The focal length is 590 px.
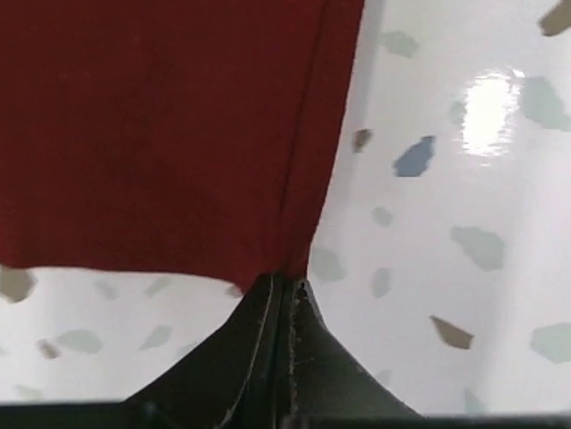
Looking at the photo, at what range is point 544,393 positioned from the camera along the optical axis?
0.21 meters

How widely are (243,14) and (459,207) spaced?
0.293 feet

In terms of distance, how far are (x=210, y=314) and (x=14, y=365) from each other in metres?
0.08

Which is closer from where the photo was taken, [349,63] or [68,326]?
[349,63]

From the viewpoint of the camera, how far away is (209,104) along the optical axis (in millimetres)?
177

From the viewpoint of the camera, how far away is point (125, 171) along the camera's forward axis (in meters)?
0.19

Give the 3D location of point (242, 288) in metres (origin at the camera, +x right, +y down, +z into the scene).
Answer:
(-0.015, 0.025, 0.203)

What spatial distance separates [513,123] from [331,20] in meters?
0.06

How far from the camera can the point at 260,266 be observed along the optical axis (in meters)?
0.20

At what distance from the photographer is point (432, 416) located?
21.2 cm

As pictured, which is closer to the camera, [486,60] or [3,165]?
[486,60]

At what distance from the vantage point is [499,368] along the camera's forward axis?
20.7cm

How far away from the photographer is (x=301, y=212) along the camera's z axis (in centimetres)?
18.7

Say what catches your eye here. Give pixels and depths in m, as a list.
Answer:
- cloth [83,21]: 0.172 m

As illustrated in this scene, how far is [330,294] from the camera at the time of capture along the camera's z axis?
202mm

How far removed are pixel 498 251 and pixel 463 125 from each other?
0.147 feet

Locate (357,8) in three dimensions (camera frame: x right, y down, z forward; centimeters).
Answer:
(2.0, -5.8, 16.2)

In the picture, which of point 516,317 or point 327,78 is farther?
point 516,317
